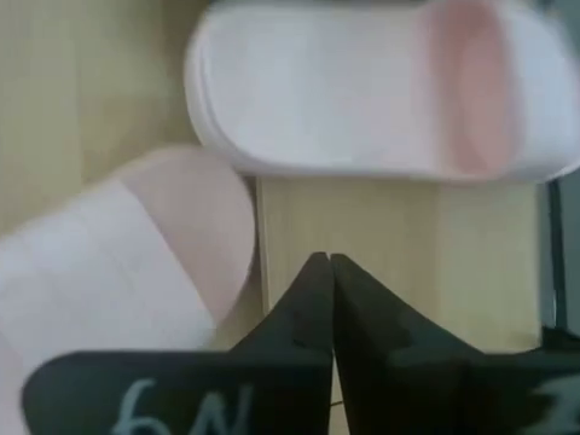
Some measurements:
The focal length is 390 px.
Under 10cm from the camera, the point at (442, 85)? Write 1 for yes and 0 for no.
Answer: 0
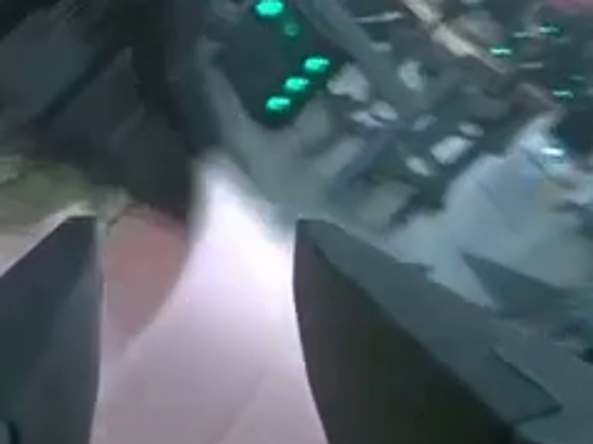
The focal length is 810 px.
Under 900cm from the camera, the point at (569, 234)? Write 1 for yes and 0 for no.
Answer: 1
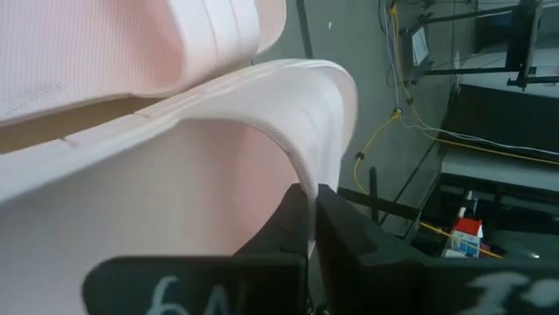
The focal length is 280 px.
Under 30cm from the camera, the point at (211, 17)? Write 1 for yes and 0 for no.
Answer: 1
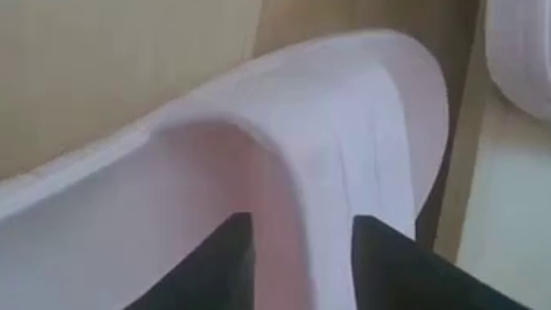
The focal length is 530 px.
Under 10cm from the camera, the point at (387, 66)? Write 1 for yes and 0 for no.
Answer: 0
